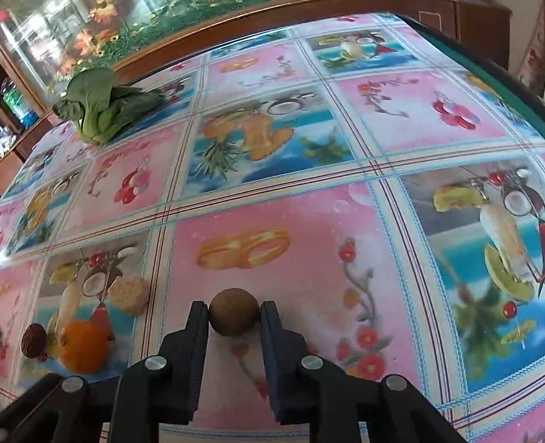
distance camera to point (388, 234) (inches)	5.6
farther from camera (point (396, 27) vs point (280, 393))	point (396, 27)
point (220, 357) range from camera (inches)	4.8
sensor-to-point (374, 334) distance (inches)	4.4
measured depth of point (35, 333) (inches)	5.4
